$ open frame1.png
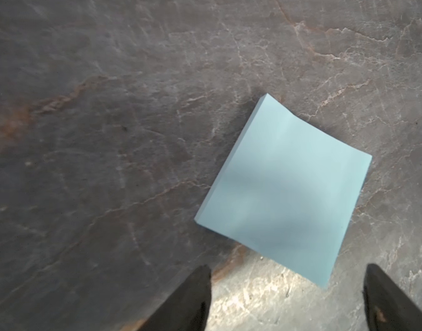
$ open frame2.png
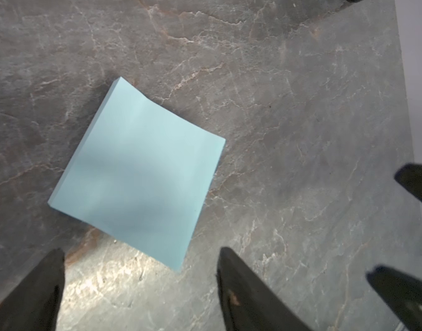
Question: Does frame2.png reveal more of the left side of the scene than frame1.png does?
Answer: no

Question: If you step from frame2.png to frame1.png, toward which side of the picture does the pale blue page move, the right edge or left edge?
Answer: right edge

